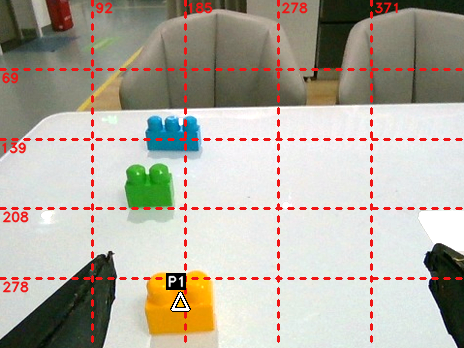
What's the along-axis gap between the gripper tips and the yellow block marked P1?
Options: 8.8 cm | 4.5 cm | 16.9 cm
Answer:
16.9 cm
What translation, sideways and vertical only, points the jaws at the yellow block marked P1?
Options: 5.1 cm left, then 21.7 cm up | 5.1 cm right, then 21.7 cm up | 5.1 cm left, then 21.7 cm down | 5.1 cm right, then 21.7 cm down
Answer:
5.1 cm left, then 21.7 cm down
